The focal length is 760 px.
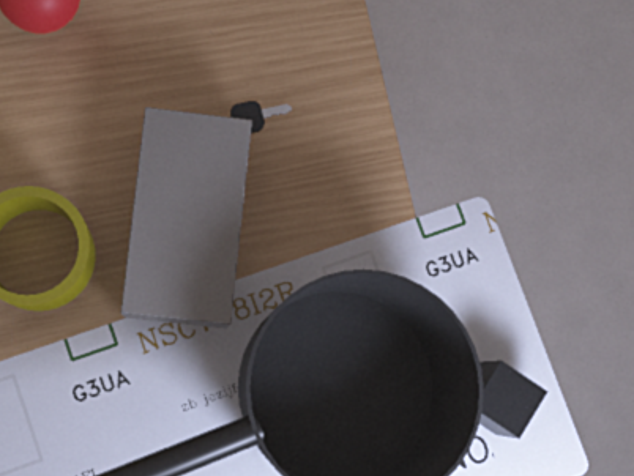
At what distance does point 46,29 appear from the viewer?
607 millimetres

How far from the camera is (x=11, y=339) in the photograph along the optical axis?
1.922ft

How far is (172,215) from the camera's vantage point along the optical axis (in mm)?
581

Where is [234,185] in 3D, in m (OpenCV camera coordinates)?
(-0.065, -0.041, 0.595)

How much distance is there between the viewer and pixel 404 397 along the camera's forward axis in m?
0.63

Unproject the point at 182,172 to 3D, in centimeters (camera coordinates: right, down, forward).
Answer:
(-10.4, -5.1, 58.9)

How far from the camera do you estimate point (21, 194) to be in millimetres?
562

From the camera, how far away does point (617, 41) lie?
1.64 metres

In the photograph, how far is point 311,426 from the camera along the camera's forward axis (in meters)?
0.61

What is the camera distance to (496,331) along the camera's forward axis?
0.66 m

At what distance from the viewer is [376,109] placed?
0.68 metres
